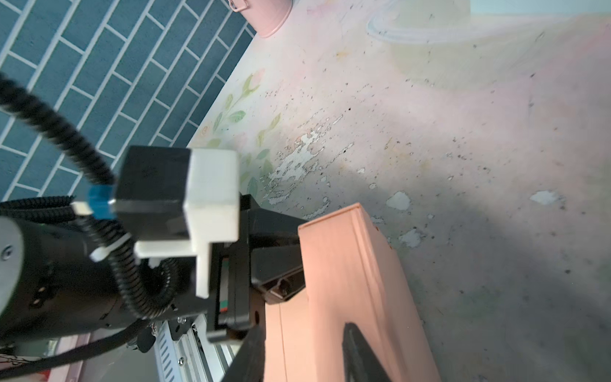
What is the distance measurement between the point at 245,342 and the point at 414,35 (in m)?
0.343

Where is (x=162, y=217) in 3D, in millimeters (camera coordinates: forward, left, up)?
(94, 55, -10)

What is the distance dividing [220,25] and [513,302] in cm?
66.9

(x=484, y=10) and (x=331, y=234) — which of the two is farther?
(x=484, y=10)

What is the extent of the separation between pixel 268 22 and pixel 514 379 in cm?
57.5

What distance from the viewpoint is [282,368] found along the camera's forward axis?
250 mm

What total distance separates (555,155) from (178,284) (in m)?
0.283

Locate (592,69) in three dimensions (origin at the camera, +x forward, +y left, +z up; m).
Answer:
(0.193, -0.216, 0.086)

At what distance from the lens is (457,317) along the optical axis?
0.187 meters

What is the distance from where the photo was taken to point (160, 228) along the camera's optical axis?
100 mm

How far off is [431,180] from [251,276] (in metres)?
0.179

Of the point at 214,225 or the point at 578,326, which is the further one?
the point at 578,326

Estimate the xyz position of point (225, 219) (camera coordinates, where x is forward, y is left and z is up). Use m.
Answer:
(0.103, 0.033, -0.011)

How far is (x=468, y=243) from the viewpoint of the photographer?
19.9cm

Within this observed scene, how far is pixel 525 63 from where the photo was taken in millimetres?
220

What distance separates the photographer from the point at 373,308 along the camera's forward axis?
0.383ft

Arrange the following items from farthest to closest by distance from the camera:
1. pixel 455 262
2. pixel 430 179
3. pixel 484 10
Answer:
pixel 484 10 → pixel 430 179 → pixel 455 262

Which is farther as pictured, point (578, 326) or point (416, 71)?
point (416, 71)

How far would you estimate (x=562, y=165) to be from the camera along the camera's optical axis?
0.183m

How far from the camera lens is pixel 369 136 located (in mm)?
288

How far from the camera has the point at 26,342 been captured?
11.6cm

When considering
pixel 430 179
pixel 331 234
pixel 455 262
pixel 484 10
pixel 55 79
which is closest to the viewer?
pixel 331 234

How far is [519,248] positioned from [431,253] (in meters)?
0.058
